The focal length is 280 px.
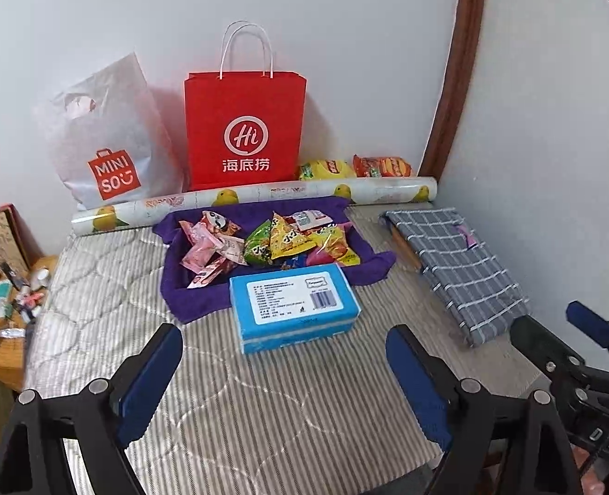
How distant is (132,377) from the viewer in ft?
0.23

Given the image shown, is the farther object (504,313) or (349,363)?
(504,313)

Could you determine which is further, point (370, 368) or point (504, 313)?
point (504, 313)

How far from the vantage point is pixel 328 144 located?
711mm

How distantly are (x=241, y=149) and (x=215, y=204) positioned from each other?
0.12 meters

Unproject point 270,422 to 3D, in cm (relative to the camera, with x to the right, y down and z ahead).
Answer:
(-3.6, 20.2, 28.1)

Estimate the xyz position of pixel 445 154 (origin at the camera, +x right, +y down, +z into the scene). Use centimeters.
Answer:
(44.5, -28.9, 77.4)

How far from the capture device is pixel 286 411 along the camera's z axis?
29.5cm

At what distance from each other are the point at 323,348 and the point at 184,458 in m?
0.23

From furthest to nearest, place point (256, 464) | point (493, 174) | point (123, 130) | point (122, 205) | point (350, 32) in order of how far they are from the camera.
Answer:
point (493, 174) > point (350, 32) > point (122, 205) > point (123, 130) > point (256, 464)

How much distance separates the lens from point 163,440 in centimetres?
23.6

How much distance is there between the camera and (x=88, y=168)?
409mm

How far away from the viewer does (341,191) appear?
0.60m

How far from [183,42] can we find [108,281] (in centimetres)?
48.9

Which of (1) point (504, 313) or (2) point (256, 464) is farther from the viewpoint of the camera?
(1) point (504, 313)

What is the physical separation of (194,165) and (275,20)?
0.36 meters

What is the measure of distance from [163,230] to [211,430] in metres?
0.36

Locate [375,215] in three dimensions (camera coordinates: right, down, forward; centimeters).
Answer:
(16.5, -7.4, 64.3)

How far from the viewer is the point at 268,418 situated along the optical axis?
0.29 meters

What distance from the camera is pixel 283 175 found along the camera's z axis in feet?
1.95

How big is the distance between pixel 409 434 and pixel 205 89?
0.61 meters

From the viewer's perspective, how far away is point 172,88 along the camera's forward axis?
0.49m

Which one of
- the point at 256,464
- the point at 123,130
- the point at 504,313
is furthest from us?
the point at 504,313
